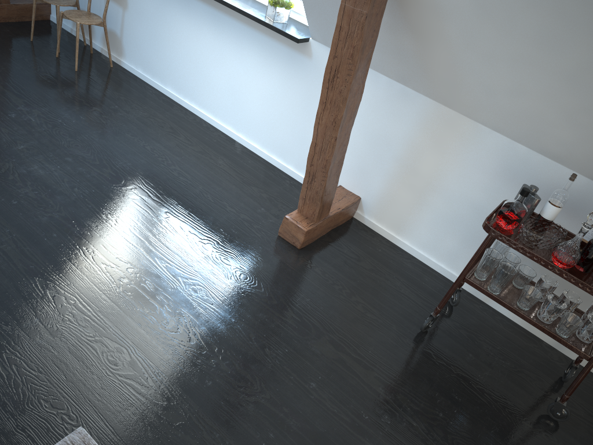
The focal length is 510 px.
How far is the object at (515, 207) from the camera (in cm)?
239.8
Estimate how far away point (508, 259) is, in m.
2.533
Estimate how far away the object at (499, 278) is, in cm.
249.6
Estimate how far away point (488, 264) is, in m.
2.518
